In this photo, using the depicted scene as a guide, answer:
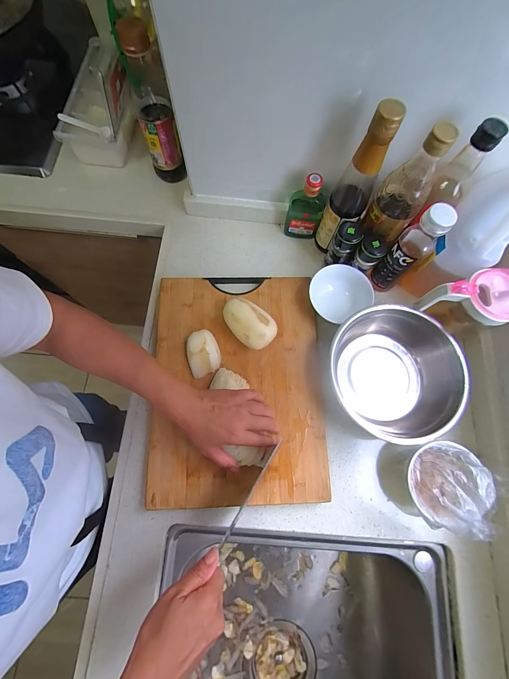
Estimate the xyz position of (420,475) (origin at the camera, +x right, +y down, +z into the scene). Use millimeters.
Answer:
(242, 198, 416)

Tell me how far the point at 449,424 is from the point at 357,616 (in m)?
0.473

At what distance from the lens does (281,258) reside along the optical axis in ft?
1.874

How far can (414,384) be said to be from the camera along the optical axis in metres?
0.503

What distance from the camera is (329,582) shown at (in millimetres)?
591

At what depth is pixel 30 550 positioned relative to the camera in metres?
0.238

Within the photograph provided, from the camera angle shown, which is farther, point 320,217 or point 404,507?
point 320,217

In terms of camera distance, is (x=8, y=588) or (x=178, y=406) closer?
(x=8, y=588)

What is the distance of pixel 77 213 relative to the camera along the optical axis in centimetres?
58.8

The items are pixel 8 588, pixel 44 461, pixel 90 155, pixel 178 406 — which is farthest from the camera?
pixel 90 155

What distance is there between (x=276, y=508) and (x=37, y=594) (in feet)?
0.991

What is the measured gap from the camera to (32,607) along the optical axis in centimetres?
23.6

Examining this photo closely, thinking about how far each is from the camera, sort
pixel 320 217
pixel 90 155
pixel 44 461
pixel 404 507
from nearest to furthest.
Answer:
pixel 44 461, pixel 404 507, pixel 320 217, pixel 90 155

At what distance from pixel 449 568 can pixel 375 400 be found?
10.67 inches

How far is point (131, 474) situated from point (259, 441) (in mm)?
215

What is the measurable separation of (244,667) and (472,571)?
0.462 m

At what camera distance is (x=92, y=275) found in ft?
2.801

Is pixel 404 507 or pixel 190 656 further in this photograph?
pixel 404 507

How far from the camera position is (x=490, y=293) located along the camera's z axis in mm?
421

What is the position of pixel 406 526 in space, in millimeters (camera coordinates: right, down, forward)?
(237, 292, 447)

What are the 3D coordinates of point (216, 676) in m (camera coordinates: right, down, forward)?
(-0.073, 0.641, 0.544)

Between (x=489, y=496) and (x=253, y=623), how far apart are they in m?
0.513

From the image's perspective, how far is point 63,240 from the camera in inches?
28.13
